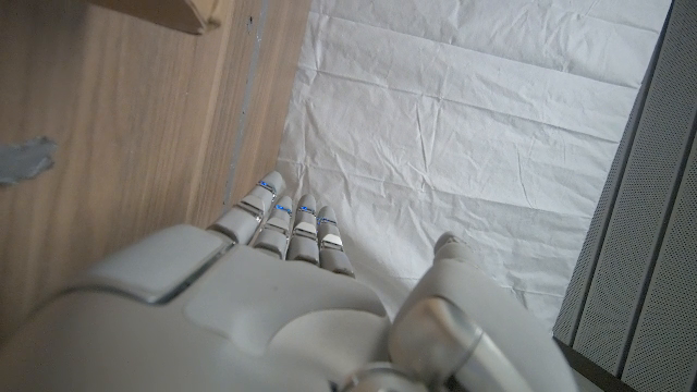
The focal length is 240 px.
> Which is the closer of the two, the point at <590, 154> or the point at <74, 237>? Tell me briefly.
The point at <74, 237> is nearer the lens.
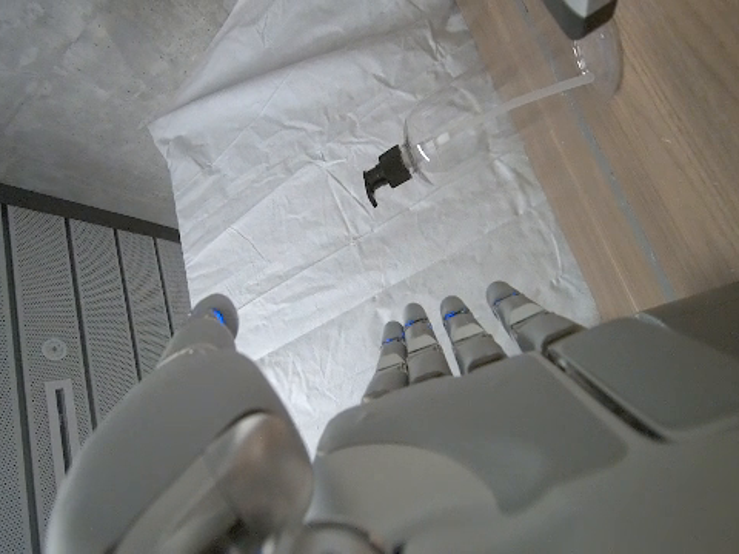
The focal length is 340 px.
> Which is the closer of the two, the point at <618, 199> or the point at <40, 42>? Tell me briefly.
The point at <618, 199> is nearer the lens.
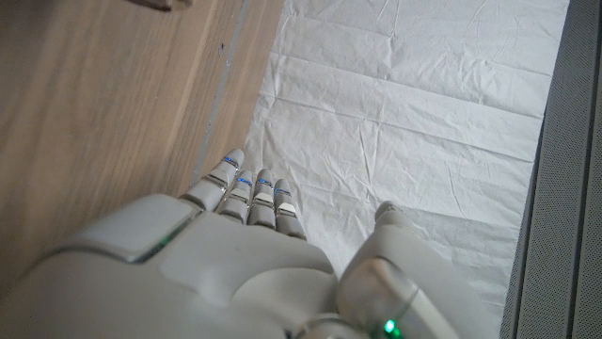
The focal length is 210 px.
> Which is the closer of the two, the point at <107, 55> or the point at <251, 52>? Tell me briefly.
The point at <107, 55> is nearer the lens.
